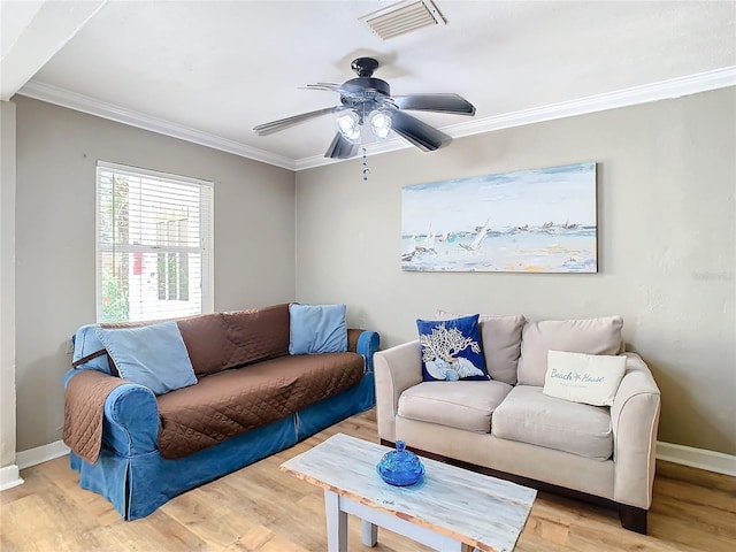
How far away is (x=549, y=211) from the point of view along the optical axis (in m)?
3.10

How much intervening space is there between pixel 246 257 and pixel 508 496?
3220 mm

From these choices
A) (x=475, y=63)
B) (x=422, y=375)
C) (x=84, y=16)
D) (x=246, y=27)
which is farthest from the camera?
(x=422, y=375)

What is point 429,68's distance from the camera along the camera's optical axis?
2.44 m

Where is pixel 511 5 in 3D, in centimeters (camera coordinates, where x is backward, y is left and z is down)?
(-186, -64, -121)

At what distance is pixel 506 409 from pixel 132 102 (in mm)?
3205

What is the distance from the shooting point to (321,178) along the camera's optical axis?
443 centimetres

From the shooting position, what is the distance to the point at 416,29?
1989 mm

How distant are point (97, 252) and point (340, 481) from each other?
2.50 meters

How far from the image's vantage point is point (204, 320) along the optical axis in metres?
3.27

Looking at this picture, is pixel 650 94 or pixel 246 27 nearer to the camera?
pixel 246 27

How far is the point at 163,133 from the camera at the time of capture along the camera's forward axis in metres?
3.39

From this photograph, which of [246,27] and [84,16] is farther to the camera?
[246,27]

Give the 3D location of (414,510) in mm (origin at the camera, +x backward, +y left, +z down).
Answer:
(-1466, -165, 827)

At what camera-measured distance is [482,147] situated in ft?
11.2

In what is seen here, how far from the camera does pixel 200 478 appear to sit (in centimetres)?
240

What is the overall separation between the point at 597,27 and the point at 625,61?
0.51 metres

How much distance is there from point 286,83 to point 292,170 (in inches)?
78.3

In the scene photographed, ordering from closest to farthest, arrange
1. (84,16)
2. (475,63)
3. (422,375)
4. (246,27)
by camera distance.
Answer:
1. (84,16)
2. (246,27)
3. (475,63)
4. (422,375)

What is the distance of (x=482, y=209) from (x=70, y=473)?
3.39 metres

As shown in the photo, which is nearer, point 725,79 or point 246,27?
point 246,27

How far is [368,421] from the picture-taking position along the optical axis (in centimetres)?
342

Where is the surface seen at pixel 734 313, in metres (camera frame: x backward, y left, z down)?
(-2.53, -2.23, 0.23)
